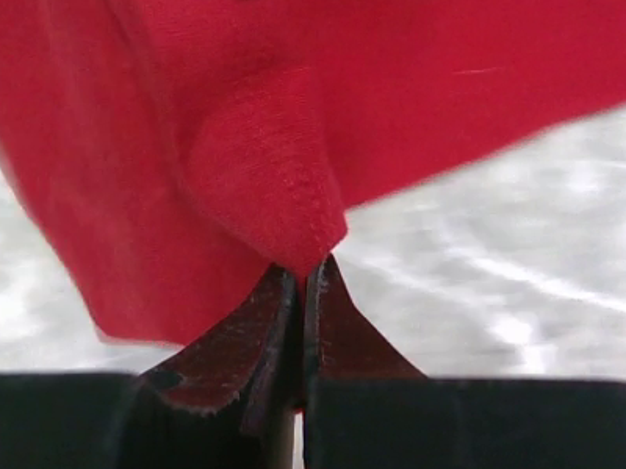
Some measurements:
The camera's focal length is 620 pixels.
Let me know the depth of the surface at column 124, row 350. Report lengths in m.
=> Its depth is about 0.274 meters.
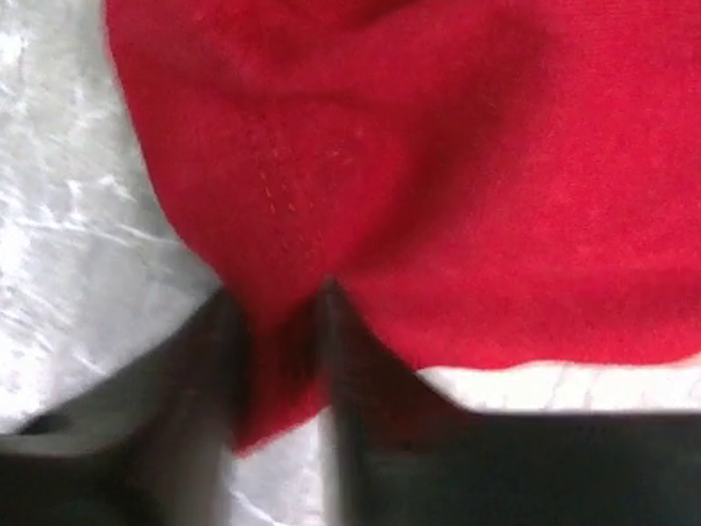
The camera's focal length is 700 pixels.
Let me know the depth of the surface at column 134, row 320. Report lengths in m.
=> Its depth is about 0.149 meters.
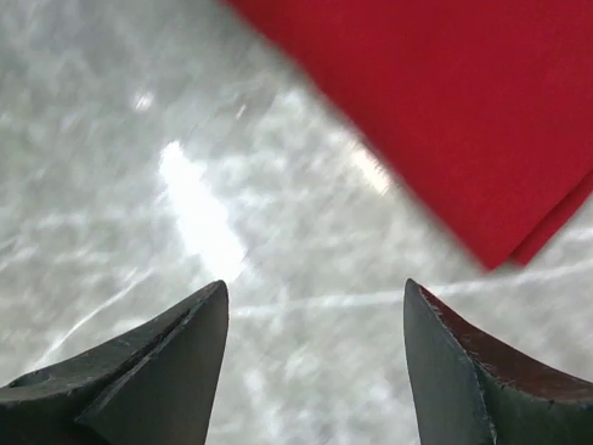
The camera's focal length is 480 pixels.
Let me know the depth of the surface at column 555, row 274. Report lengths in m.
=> Its depth is about 0.291 meters.
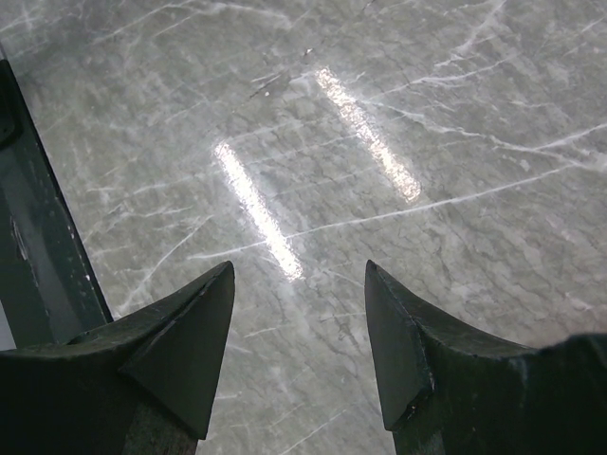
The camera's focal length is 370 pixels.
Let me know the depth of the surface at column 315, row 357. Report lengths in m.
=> Its depth is about 0.307 meters.
